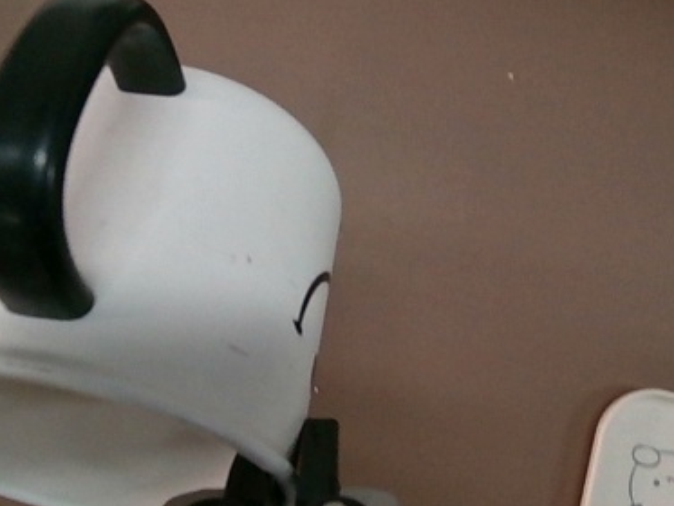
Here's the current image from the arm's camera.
> I'd like the distance from the camera to the spot at pixel (288, 159).
A: 151 mm
B: 314 mm
C: 1361 mm
D: 654 mm
A
> I'd like the distance from the camera to the spot at pixel (505, 51).
A: 1000 mm
B: 649 mm
C: 274 mm
D: 421 mm
D
> I'd like the distance from the camera to the spot at pixel (320, 259).
A: 74 mm
B: 153 mm
C: 319 mm
D: 35 mm
B
> I'd like the distance from the camera to the spot at pixel (102, 38).
A: 105 mm
B: 48 mm
A
